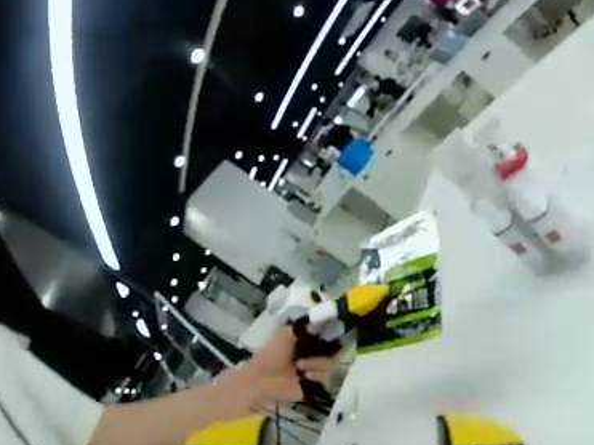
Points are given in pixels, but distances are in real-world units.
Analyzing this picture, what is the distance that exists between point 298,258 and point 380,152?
224.6 centimetres

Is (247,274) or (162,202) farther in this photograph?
(247,274)

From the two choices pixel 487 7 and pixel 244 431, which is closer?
pixel 244 431

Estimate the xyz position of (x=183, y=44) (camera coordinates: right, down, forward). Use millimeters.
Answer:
(-1130, -1707, 2745)

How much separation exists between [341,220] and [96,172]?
2774mm

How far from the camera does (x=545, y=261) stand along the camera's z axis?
294 mm

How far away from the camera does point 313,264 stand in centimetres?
462.4

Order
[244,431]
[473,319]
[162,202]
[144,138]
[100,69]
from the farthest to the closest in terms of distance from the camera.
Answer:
1. [162,202]
2. [144,138]
3. [100,69]
4. [473,319]
5. [244,431]

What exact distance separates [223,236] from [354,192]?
2.05 meters

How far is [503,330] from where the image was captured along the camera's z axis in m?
0.31

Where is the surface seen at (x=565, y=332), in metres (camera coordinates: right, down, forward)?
(0.246, 0.095, 0.224)

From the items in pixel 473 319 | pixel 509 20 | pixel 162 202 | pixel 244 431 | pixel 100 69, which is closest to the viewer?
pixel 244 431

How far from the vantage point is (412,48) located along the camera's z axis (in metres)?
5.00

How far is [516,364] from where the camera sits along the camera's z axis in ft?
0.85

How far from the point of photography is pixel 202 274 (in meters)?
5.36

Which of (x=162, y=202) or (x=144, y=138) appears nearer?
(x=144, y=138)

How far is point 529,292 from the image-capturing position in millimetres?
309

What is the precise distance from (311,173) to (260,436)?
17.691ft

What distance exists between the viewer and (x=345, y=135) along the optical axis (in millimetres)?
5356

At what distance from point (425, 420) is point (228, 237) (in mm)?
4646

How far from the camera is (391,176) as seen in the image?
283.7 cm

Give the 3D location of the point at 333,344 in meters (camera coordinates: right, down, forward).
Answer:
(0.043, 0.149, 0.388)

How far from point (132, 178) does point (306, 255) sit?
8.266 ft
